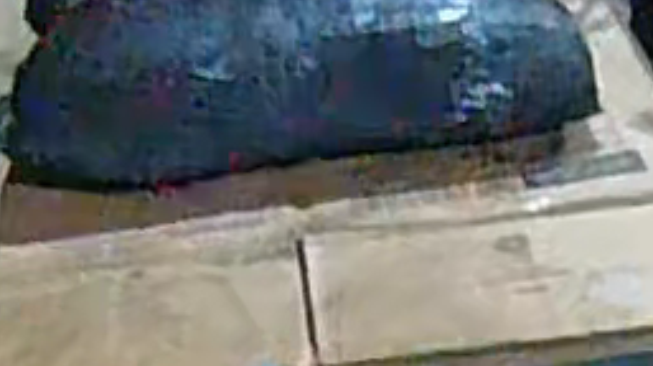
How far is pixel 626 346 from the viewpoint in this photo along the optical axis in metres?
0.719

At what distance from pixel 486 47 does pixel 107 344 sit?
284mm

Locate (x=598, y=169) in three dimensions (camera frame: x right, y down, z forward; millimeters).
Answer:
(155, -8, 842)

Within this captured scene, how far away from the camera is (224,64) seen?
88.7cm

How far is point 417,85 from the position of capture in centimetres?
86.7

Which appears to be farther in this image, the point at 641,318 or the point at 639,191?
the point at 639,191

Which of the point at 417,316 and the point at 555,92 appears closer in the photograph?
the point at 417,316

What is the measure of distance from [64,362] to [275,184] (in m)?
0.177

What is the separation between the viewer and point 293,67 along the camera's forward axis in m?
0.880

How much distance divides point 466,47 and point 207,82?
0.508 feet

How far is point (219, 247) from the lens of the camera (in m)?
0.804

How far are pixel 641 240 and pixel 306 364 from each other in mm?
190

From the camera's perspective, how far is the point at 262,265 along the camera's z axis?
790 millimetres

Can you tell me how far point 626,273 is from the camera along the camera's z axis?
2.481 feet

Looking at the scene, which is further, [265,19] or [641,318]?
[265,19]

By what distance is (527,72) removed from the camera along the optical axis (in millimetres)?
873

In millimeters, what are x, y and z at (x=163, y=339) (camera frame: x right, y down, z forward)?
(-81, 78, 752)

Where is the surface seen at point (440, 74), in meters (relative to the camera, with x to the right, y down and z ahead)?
(0.067, -0.063, 0.866)

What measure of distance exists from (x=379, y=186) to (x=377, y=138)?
0.040 m

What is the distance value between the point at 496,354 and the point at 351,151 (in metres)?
0.189

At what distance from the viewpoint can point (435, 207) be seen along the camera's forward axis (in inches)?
32.36
